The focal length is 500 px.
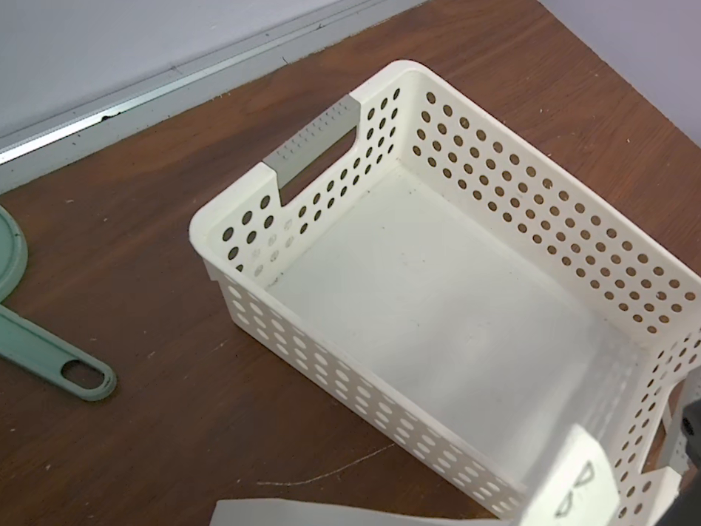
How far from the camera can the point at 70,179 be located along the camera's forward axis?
412 mm

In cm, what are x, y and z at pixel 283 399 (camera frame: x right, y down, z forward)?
(-4.0, 8.3, 33.5)

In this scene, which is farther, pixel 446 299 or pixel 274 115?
pixel 274 115

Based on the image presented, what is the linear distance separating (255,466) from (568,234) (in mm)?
271

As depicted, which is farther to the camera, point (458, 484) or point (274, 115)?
point (274, 115)

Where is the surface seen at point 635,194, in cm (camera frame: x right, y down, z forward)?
(29.2, -7.0, 47.4)

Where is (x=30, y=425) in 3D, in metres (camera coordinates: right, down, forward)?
(-0.168, 0.086, 0.321)

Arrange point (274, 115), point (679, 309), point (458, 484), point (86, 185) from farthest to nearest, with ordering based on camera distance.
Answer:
point (274, 115), point (86, 185), point (679, 309), point (458, 484)

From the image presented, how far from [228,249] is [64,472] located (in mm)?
141

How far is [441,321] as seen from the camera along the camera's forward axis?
14.57 inches

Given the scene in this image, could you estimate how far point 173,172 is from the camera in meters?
0.424

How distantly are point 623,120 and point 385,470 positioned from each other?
45.4cm

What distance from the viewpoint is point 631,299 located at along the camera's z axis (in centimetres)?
36.3

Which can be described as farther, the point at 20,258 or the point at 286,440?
the point at 20,258

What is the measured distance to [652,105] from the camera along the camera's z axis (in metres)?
0.554

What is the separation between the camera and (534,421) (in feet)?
1.094

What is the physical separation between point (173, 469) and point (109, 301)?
0.362 feet

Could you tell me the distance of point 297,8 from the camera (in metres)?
0.530

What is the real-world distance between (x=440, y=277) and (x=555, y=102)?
269 mm

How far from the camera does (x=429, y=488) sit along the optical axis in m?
0.307

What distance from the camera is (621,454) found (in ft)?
1.005

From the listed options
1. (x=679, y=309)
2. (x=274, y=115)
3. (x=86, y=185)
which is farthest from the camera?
(x=274, y=115)
